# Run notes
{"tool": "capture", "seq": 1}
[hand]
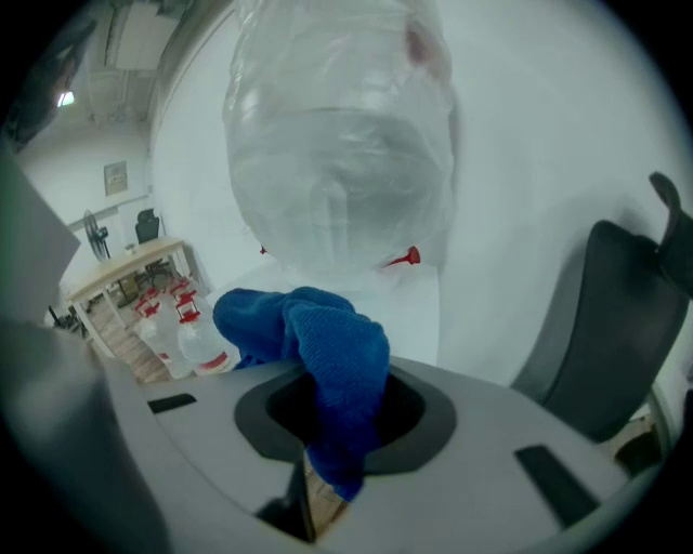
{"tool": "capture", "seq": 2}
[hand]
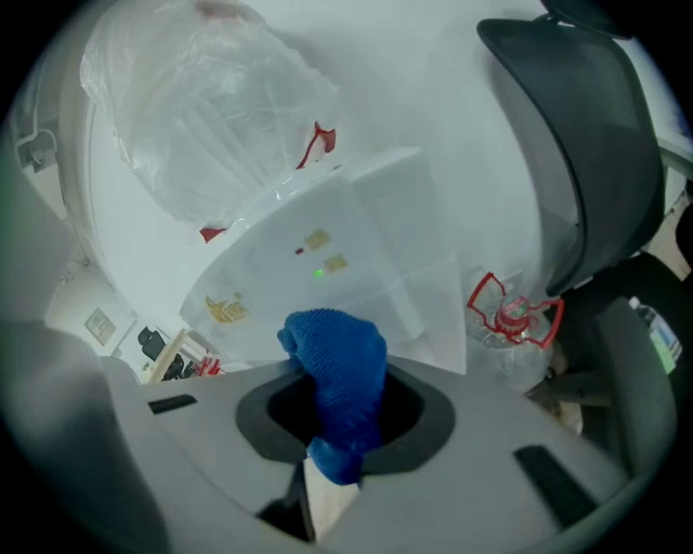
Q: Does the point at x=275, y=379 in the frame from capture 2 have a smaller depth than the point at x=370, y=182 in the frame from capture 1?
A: yep
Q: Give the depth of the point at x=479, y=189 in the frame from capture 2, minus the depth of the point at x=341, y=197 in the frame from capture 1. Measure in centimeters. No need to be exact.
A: 15 cm
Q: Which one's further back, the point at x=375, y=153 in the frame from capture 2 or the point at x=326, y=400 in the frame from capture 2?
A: the point at x=375, y=153 in the frame from capture 2
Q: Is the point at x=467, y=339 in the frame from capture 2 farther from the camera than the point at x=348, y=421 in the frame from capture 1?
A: yep
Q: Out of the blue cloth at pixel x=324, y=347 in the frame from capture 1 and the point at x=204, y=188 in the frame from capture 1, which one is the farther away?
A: the point at x=204, y=188 in the frame from capture 1
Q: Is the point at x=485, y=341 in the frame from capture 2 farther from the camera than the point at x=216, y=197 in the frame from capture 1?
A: nope
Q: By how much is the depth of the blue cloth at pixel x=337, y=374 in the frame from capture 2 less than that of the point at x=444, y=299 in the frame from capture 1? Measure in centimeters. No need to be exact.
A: 24 cm
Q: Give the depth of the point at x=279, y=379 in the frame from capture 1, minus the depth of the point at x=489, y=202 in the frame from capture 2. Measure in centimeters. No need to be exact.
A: -19 cm
